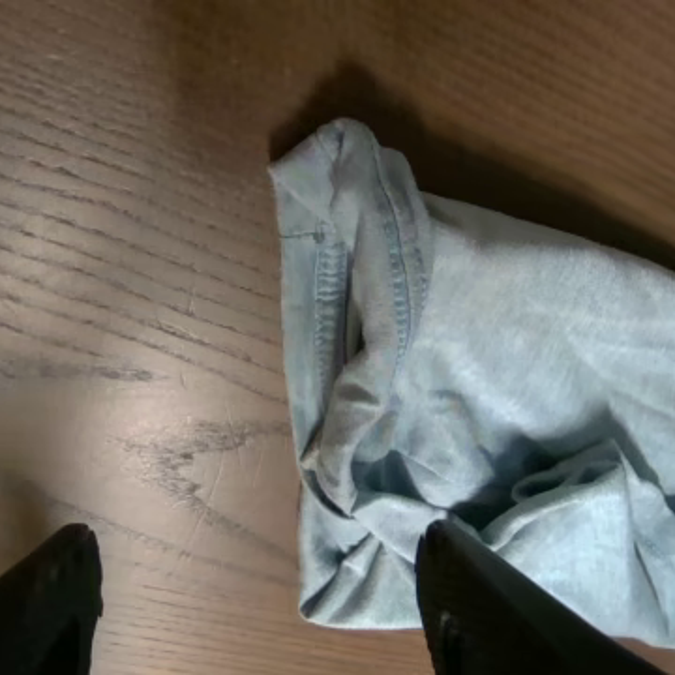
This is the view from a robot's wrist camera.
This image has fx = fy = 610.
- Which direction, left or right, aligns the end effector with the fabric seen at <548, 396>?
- right
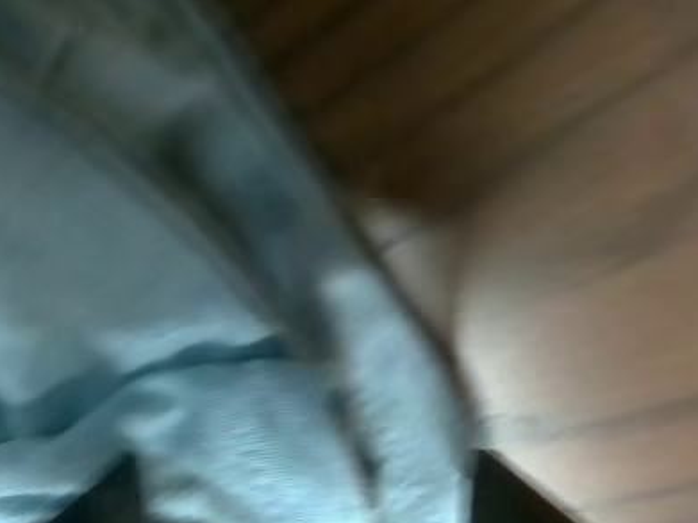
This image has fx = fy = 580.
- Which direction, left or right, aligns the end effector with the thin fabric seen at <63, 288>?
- left
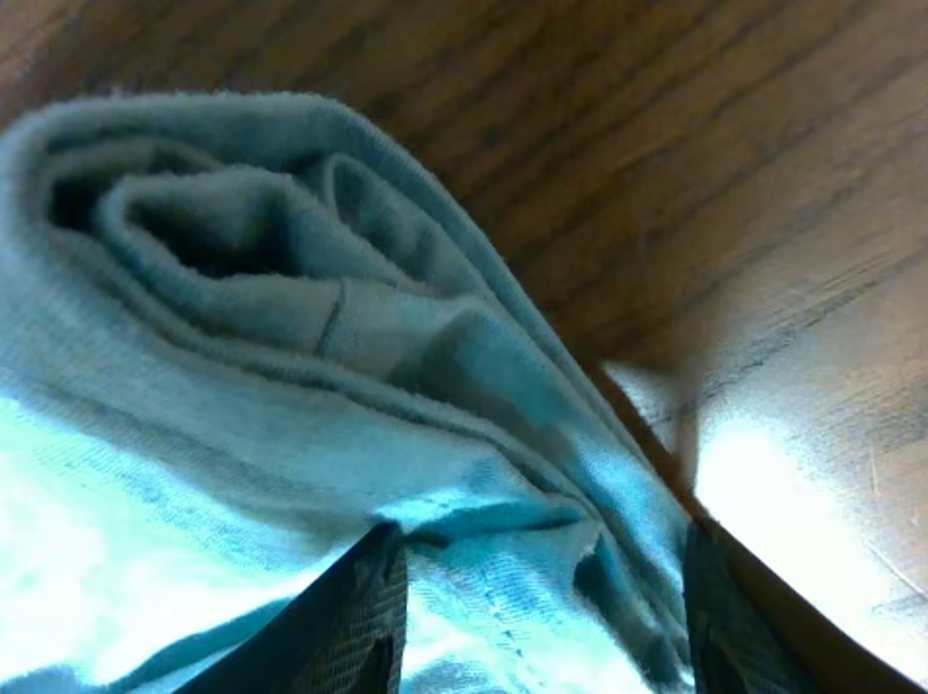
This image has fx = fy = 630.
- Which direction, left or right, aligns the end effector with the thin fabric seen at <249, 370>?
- left
